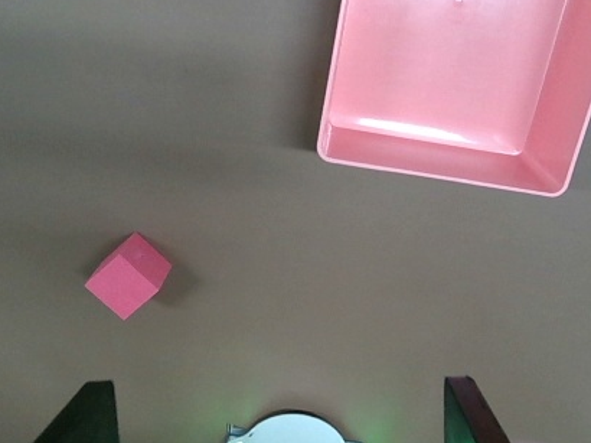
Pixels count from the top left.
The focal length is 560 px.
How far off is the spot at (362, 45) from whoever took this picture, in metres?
0.570
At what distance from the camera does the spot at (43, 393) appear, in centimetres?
77.4
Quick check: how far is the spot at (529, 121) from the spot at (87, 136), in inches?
19.3
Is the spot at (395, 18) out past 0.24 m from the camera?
yes
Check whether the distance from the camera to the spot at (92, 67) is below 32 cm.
no
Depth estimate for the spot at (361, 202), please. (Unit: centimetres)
64.2
